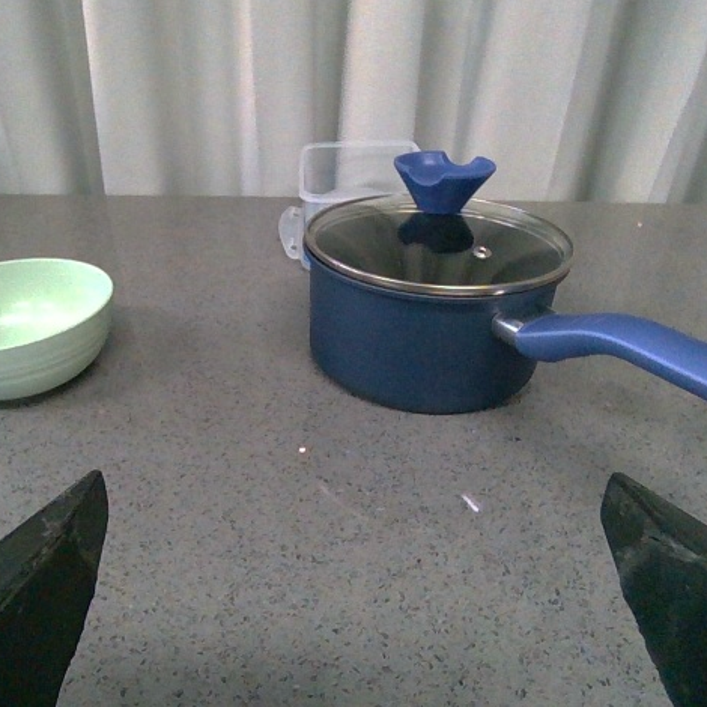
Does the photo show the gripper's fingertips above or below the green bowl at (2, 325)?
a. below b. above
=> a
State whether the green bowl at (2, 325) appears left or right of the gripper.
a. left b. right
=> a
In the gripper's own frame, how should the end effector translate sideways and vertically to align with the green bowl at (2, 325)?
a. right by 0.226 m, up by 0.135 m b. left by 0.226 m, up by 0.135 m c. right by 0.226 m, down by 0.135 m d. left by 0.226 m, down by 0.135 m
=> d
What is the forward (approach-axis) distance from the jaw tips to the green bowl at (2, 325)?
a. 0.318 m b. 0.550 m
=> a
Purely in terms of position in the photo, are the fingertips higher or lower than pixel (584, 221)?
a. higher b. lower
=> b
